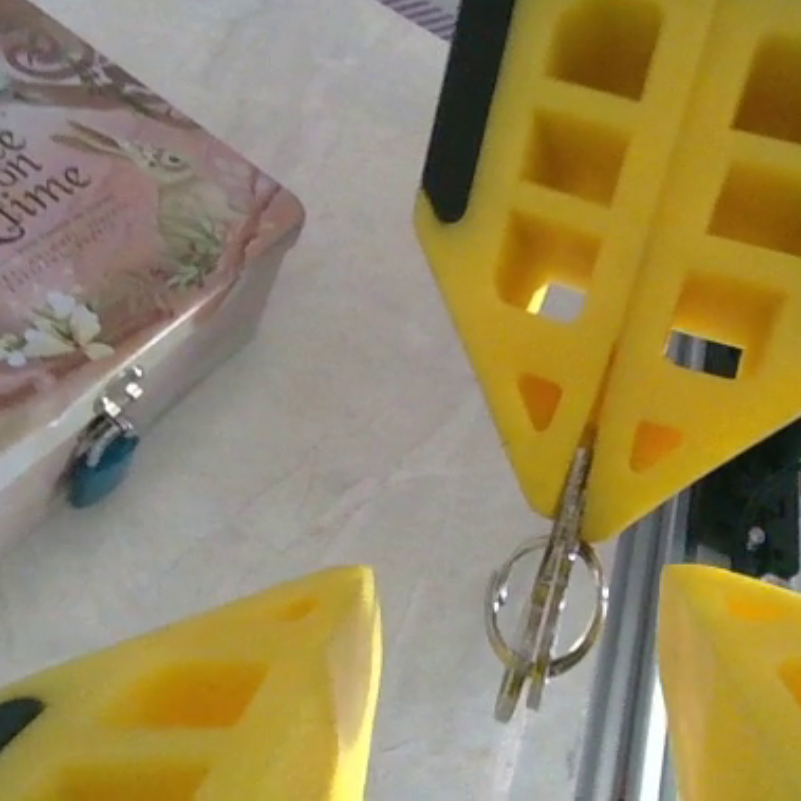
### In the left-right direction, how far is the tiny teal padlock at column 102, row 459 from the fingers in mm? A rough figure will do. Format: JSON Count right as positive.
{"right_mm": -151}

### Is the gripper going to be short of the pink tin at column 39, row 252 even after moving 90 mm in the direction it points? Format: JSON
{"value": true}

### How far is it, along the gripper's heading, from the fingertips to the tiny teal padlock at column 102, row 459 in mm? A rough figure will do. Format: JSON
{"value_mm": 179}

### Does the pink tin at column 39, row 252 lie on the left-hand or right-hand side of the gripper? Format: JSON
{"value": "left"}

